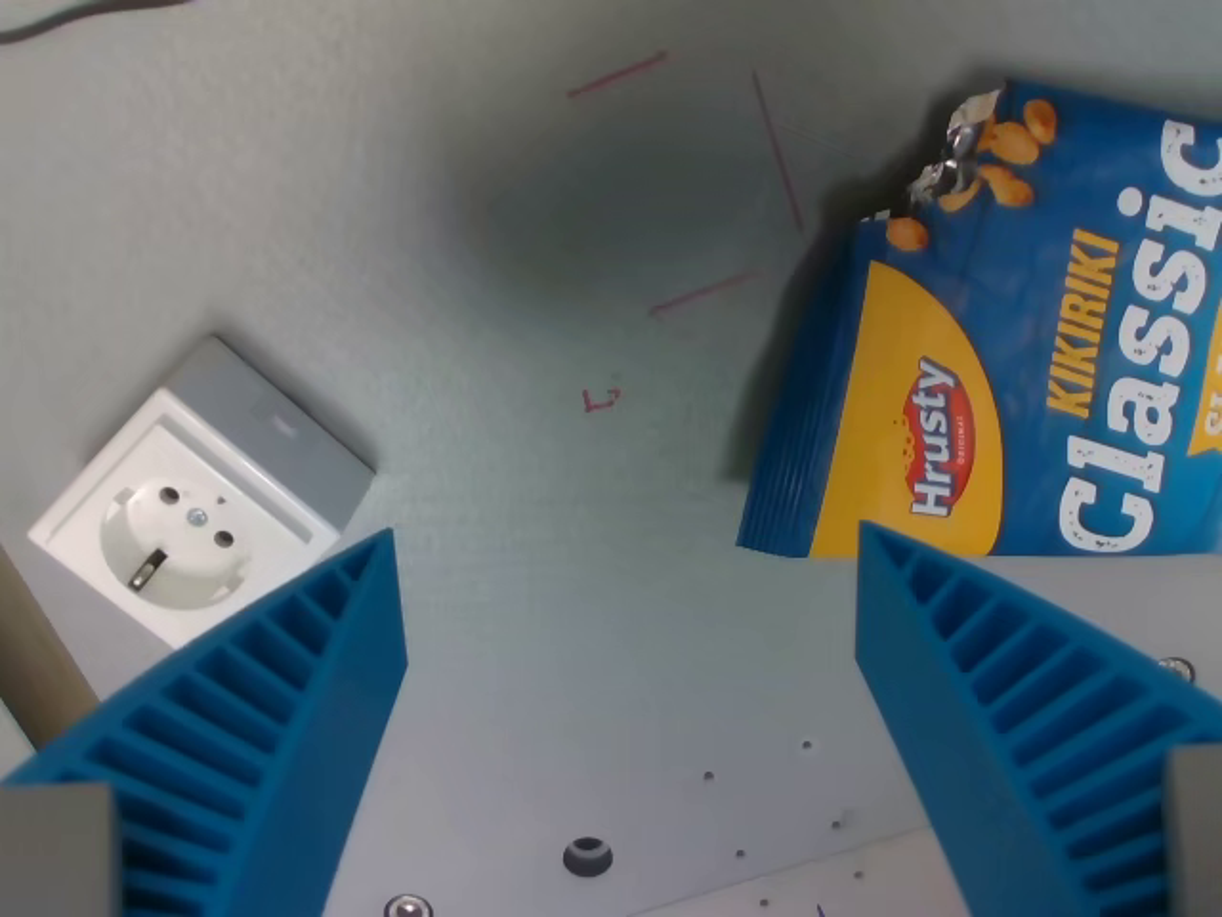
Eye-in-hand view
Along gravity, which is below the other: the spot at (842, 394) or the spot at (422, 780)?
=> the spot at (422, 780)
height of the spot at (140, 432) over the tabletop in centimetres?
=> about 3.9 cm
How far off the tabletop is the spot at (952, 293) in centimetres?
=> about 3.3 cm
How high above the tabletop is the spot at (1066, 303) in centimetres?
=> about 3.5 cm
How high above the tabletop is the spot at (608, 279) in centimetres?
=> about 0.0 cm
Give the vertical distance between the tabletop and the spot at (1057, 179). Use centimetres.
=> about 3.2 cm
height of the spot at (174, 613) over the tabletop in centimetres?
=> about 3.8 cm
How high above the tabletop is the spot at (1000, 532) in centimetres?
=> about 4.1 cm
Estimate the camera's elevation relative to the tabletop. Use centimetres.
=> about 33.9 cm
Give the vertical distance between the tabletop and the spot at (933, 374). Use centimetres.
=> about 3.5 cm
